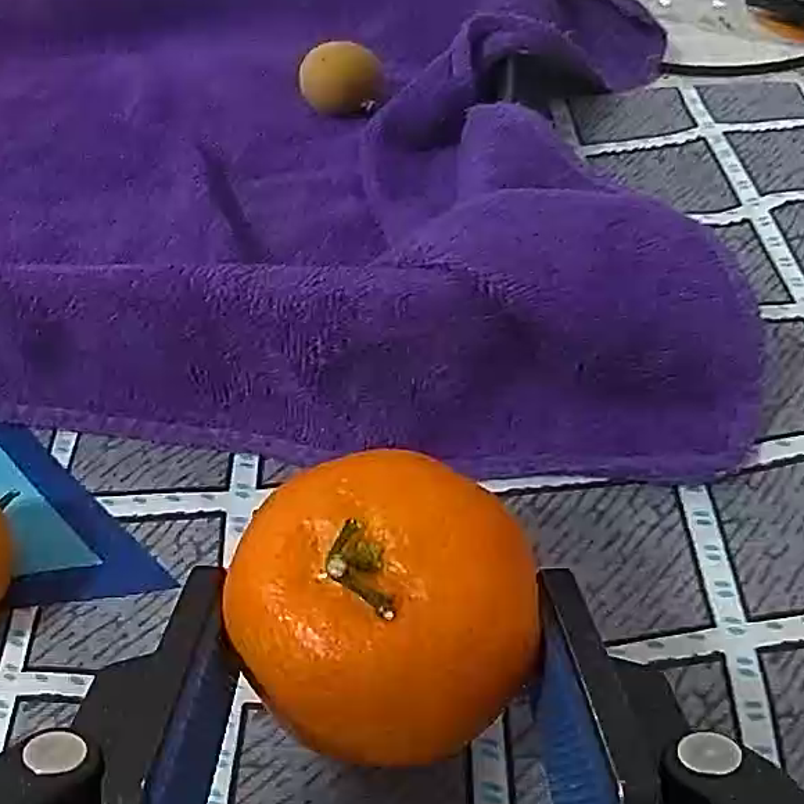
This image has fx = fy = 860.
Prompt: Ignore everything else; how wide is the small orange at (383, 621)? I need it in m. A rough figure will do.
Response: 0.04 m

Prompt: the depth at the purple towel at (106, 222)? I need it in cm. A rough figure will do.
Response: 23 cm

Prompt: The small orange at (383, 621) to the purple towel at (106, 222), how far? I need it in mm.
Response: 169 mm

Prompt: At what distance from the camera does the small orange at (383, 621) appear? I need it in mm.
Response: 92 mm

